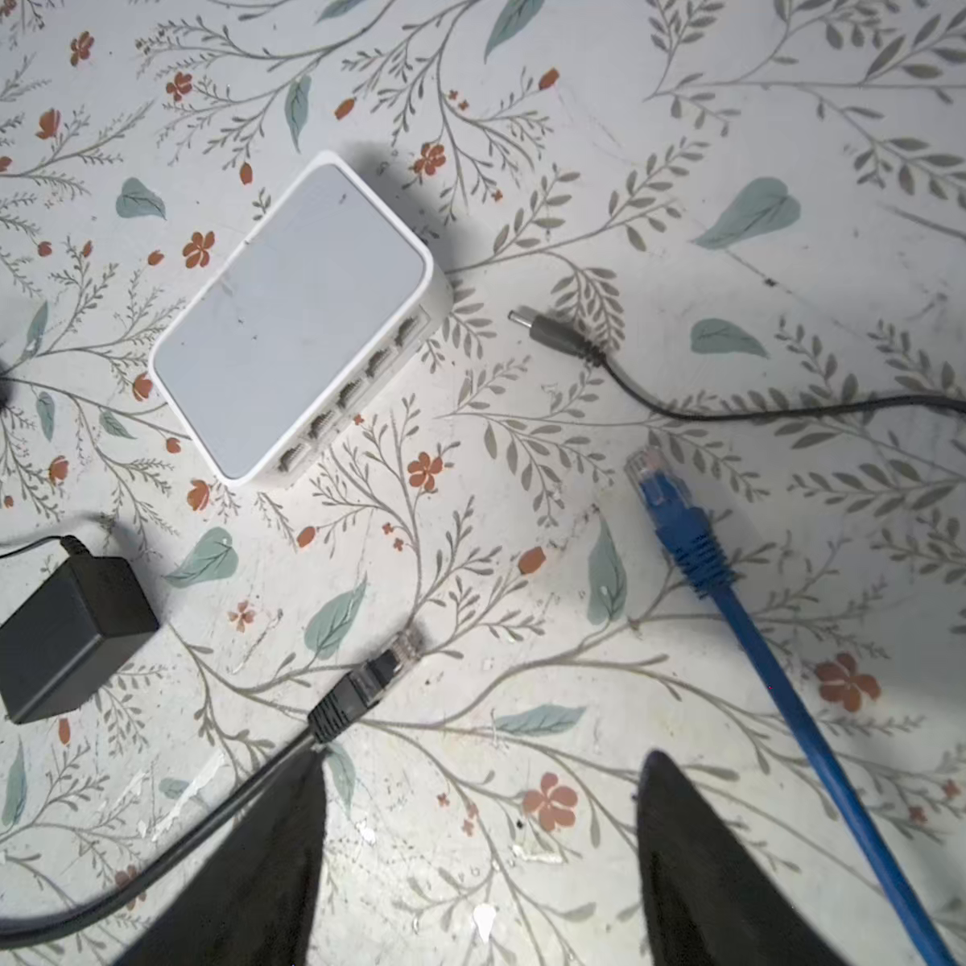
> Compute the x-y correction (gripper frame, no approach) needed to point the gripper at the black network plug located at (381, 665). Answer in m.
Move the gripper 0.031 metres left and 0.047 metres down.
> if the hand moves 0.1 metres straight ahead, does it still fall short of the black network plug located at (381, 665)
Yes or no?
No
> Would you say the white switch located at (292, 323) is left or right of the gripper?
Left for the white switch located at (292, 323).
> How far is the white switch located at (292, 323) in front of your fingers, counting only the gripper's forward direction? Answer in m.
About 0.133 metres.
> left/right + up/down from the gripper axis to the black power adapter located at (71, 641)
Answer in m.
Go 0.143 metres left and 0.049 metres down.
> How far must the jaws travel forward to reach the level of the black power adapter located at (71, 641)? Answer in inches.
3.4 inches from the fingertips.
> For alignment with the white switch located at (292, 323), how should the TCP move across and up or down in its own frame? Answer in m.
To center the white switch located at (292, 323) on the tool axis, the gripper moves 0.064 metres left and 0.045 metres up.
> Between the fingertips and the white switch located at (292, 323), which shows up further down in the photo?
In the photo, the fingertips appear further down.
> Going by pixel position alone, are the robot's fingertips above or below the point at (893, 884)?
In the photo, the robot's fingertips are above the point at (893, 884).
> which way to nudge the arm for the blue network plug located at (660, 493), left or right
Right, judging by the image.
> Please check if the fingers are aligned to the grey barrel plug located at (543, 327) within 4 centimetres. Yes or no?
No
